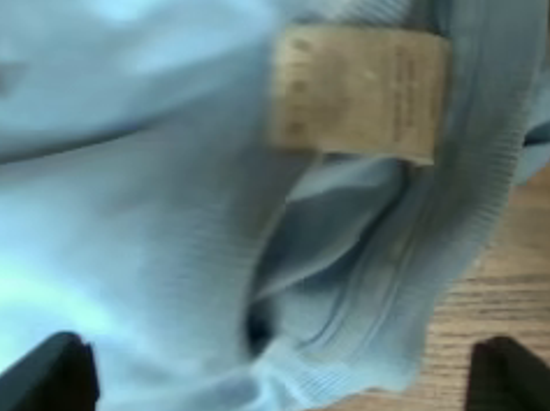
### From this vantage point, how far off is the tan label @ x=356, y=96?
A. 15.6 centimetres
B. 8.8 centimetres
A.

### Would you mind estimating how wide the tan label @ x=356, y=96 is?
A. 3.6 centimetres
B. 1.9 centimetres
A.

